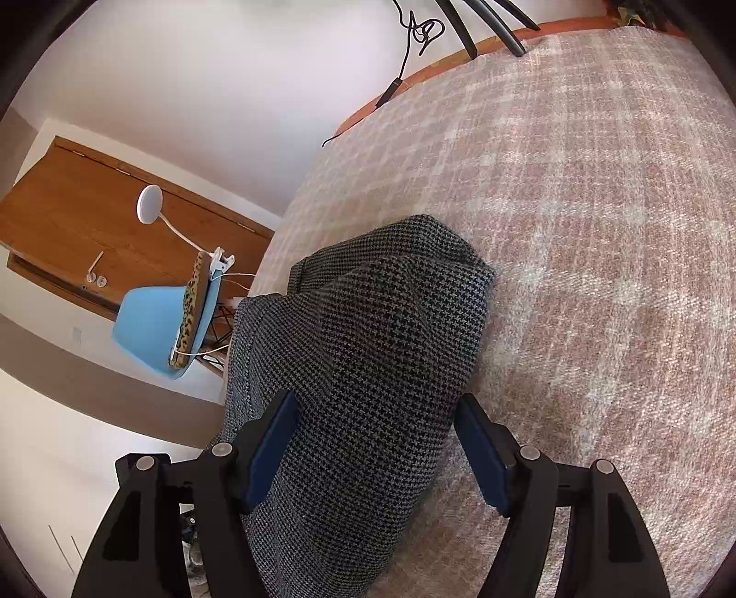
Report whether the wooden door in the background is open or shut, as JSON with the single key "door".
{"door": "shut"}

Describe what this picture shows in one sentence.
A gripper with two dark fingers reaches around a bundled dark patterned cloth on a pinkish plaid fabric surface, with a light blue chair and a wooden door in the tilted background.

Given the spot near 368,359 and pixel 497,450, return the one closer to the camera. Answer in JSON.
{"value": "pixel 497,450"}

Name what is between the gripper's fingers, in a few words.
dark houndstooth-patterned fabric

